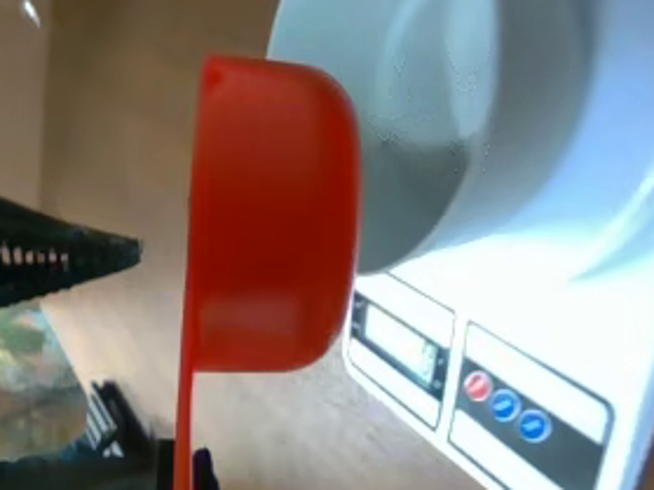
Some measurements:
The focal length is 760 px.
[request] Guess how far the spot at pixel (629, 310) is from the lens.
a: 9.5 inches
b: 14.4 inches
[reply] a
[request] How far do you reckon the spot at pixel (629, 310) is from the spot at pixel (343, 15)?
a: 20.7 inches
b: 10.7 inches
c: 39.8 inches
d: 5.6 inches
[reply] d
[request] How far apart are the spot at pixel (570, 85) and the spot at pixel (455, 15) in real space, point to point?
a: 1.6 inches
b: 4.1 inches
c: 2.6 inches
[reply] c
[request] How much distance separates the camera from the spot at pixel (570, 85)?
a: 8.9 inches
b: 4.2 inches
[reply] a
